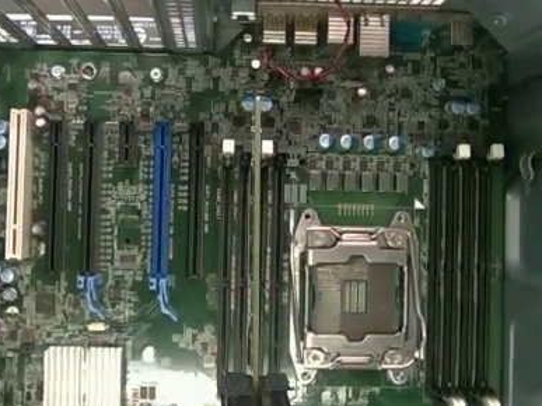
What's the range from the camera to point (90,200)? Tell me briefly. Roughly 12.4 inches.
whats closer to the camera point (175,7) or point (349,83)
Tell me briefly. Point (175,7) is in front.
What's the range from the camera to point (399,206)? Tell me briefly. Its depth is about 13.3 inches.
